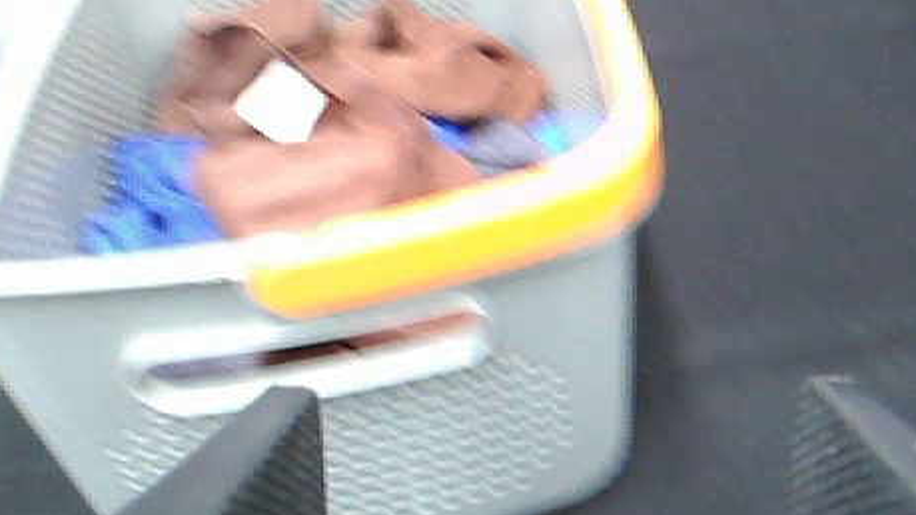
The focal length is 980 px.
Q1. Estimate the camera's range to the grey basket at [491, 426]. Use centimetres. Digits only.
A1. 38.7

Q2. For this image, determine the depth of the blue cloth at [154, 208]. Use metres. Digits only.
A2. 0.506

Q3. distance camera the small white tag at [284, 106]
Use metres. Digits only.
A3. 0.479

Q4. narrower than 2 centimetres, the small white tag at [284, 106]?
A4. no

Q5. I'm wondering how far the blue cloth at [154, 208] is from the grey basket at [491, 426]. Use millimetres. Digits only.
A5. 231

